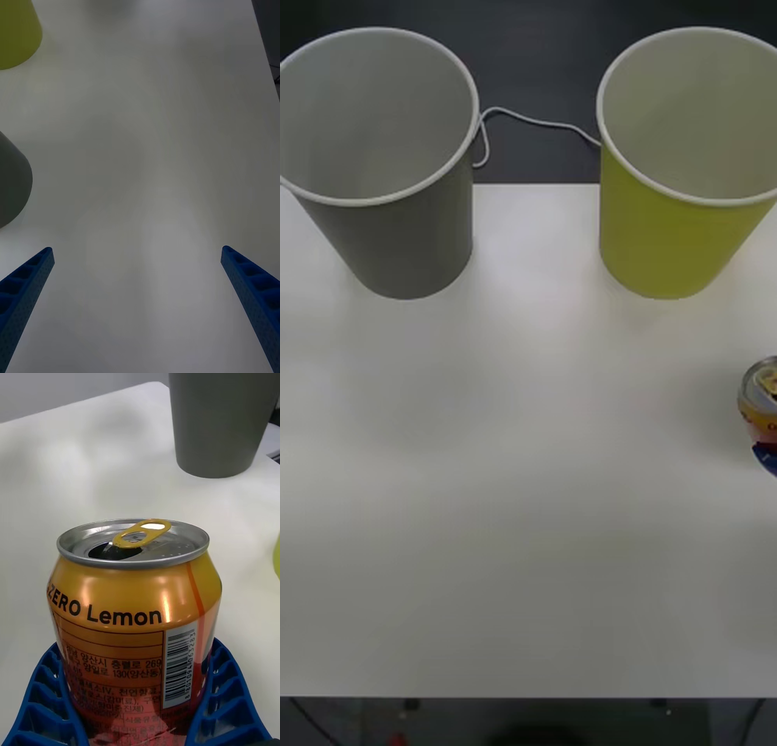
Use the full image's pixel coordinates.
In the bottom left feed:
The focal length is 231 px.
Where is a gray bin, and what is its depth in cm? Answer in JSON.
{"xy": [218, 422], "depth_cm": 36.0}
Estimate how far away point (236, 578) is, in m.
0.307
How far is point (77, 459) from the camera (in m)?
0.564
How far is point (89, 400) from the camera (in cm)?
83.5
